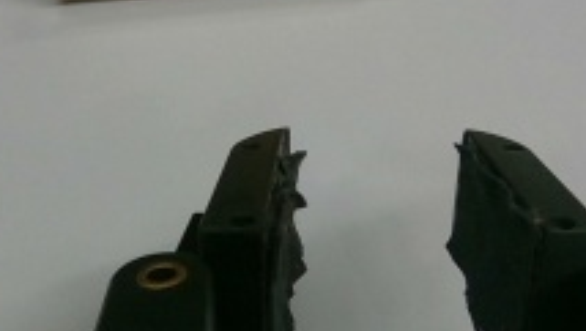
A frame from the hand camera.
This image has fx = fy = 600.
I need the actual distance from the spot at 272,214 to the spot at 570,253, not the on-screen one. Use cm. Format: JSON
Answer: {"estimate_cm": 3.9}
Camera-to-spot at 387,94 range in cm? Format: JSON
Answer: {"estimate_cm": 20.1}
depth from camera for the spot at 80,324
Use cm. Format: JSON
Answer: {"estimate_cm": 14.9}
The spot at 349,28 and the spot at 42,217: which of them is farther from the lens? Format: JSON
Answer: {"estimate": "spot at 349,28"}
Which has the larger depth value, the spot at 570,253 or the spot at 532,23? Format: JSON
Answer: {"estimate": "spot at 532,23"}
